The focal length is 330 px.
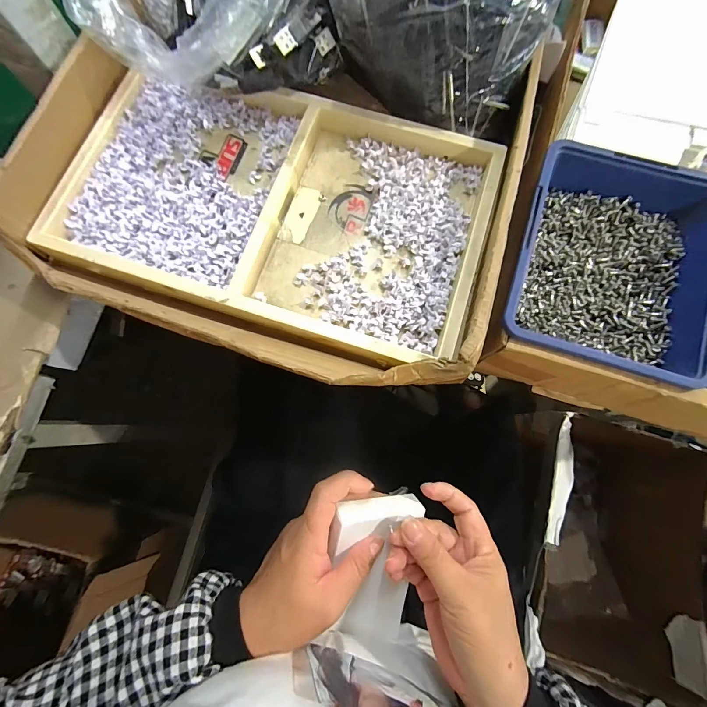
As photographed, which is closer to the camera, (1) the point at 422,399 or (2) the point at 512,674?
(2) the point at 512,674

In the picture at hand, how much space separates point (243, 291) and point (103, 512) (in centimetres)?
91.1

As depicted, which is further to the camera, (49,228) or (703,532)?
(703,532)

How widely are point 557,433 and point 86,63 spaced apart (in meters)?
0.773

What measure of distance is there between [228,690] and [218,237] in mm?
292

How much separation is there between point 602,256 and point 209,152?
1.070 feet

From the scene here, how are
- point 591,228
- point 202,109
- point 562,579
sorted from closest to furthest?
1. point 591,228
2. point 202,109
3. point 562,579

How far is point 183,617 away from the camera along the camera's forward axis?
0.684 ft

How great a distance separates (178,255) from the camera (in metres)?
0.253

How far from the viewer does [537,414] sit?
27.67 inches

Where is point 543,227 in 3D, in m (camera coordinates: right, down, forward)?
(0.137, -0.091, 0.235)

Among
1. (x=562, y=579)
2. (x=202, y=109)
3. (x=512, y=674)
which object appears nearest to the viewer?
(x=512, y=674)

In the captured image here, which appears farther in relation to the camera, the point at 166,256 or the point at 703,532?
the point at 703,532

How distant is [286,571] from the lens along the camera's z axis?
21.9cm

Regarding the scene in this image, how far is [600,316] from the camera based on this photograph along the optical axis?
9.04 inches

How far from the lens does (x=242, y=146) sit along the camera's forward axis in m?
0.284

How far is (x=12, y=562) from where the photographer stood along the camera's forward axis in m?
0.808

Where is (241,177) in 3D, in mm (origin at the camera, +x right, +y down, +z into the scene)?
(-95, -150, 277)

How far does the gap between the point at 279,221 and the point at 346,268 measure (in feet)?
0.222

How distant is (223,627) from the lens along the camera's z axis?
0.221 m

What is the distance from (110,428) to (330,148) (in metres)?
0.455

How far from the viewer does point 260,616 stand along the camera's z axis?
8.42 inches

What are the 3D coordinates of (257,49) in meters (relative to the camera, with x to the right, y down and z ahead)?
(-0.073, -0.231, 0.248)
